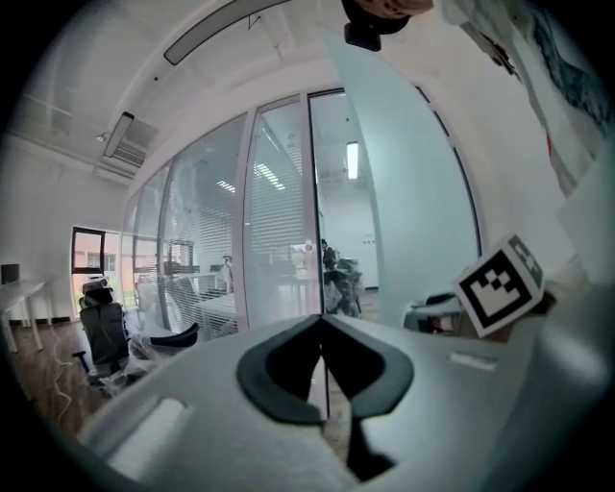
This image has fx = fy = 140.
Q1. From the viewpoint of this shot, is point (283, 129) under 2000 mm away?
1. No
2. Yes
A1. 2

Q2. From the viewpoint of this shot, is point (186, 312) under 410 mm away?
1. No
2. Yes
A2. 1

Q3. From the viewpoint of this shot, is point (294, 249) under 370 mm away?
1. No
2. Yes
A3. 1

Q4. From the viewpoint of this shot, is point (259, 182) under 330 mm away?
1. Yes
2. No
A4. 2

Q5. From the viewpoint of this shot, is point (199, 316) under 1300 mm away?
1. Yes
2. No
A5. 1

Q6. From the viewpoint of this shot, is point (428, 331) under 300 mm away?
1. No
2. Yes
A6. 2

